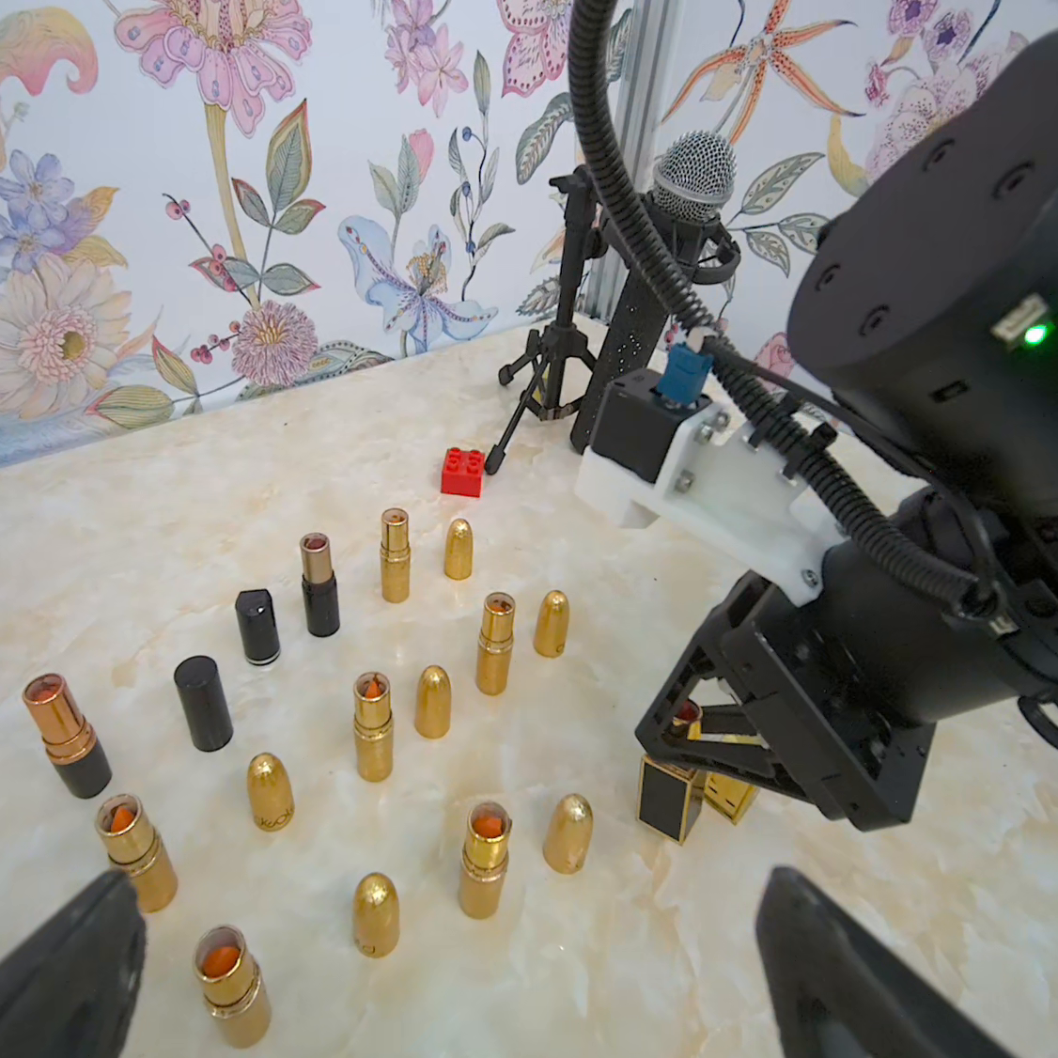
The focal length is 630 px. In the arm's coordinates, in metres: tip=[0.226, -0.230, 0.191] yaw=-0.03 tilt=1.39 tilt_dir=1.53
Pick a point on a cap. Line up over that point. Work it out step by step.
Cap: at (568, 835)
Where the gripper would land: below the image
Error right in the image ≈ 0.060 m
Error up in the image ≈ 0.103 m
Image right, in the arm's axes = (cos(yaw), sin(yaw)) = (cos(-0.03), sin(-0.03)) = (1.000, -0.030)
Image up, in the arm's axes = (-sin(yaw), cos(yaw)) = (0.030, 1.000)
Move = error right * image right + error up * image up = 0.060 * (1.000, -0.030) + 0.103 * (0.030, 1.000) = (0.063, 0.101) m
Goal = tip + move = (0.226, -0.230) + (0.063, 0.101) = (0.289, -0.129) m
Length of the move = sqrt(0.063^2 + 0.101^2) = 0.119 m
Lined up already (within 0.02 m)? 0.119 >= 0.02, so no
